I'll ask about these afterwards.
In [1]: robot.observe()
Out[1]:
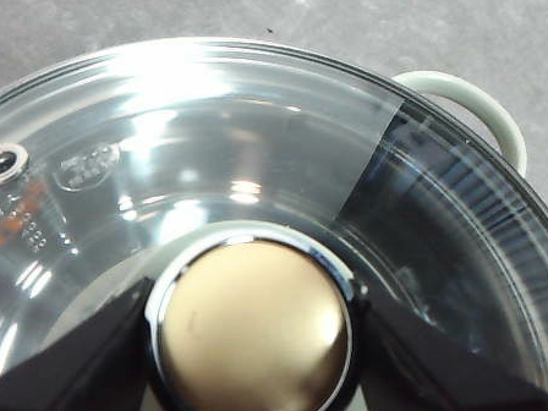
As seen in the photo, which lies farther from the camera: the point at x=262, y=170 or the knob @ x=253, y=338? The point at x=262, y=170
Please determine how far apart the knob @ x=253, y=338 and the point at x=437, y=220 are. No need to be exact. 13 cm
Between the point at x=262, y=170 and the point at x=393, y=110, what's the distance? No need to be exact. 6 cm
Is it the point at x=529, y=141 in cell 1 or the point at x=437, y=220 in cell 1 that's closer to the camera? The point at x=437, y=220 in cell 1
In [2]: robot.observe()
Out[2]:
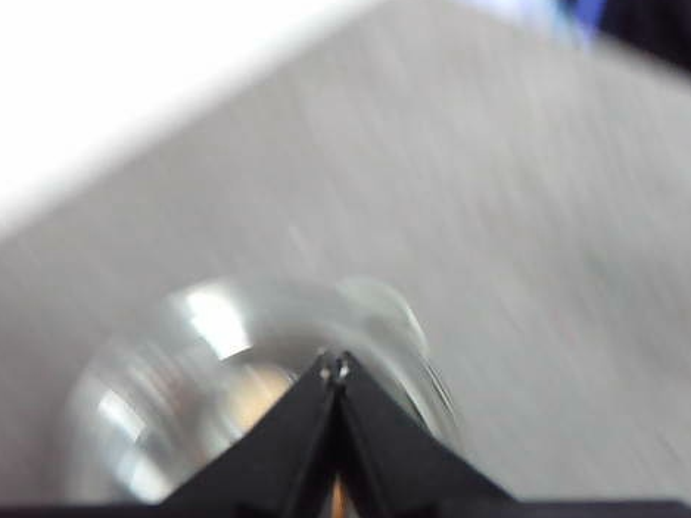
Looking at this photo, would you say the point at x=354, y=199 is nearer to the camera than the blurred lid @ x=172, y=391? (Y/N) N
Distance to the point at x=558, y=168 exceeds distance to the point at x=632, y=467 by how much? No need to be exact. 23 cm
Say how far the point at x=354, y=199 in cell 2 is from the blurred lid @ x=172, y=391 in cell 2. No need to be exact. 35 cm
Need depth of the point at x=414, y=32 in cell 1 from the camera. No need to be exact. 42 cm
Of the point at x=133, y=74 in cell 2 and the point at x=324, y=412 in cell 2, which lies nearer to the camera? The point at x=324, y=412 in cell 2
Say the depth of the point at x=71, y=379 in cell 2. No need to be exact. 59 cm
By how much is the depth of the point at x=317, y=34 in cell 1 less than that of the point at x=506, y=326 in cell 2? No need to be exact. 24 cm
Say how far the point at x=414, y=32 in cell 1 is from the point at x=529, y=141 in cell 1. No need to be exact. 11 cm
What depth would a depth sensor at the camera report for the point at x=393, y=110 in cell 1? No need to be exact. 22 cm
